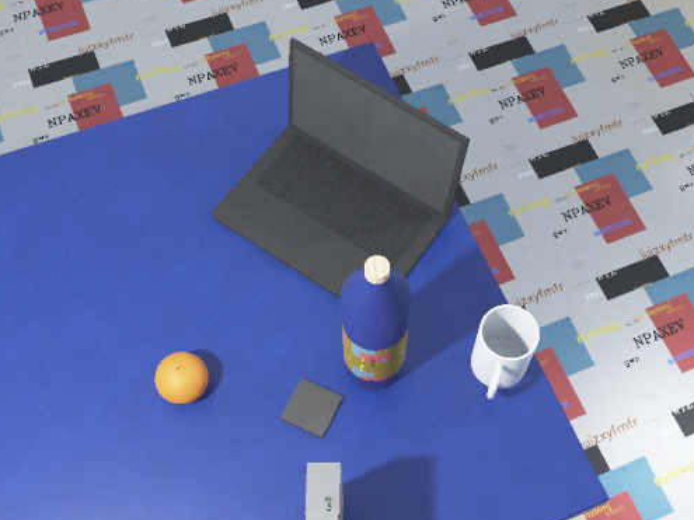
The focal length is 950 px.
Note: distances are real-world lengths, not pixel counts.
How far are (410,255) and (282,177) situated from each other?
0.799ft

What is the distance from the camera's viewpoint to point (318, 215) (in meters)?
1.495

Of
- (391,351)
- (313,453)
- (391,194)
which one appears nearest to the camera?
(391,351)

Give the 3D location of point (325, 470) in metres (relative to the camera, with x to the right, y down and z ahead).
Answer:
(-0.025, 0.251, 1.136)

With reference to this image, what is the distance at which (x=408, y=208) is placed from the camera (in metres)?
1.499

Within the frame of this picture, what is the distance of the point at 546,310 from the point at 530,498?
1.152 metres

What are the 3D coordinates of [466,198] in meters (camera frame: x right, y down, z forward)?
(0.321, -0.167, 2.559)

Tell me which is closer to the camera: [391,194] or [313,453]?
[313,453]

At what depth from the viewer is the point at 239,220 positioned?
58.77 inches

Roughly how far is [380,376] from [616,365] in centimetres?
119.2

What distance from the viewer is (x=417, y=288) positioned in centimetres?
144.9

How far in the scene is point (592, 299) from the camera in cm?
241.8

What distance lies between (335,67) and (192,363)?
1.543 ft

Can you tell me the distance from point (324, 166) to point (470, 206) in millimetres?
1076

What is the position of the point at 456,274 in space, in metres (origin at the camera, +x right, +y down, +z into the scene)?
(0.168, 0.021, 1.459)

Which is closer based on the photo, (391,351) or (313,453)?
(391,351)

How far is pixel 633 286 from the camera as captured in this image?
2.432m

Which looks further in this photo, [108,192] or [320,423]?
[108,192]

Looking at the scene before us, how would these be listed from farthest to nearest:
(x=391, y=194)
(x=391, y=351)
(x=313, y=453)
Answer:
(x=391, y=194)
(x=313, y=453)
(x=391, y=351)

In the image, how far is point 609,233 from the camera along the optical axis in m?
2.505

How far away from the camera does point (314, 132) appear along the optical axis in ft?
5.057

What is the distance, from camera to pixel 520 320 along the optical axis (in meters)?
1.331

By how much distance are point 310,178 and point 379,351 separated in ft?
1.288
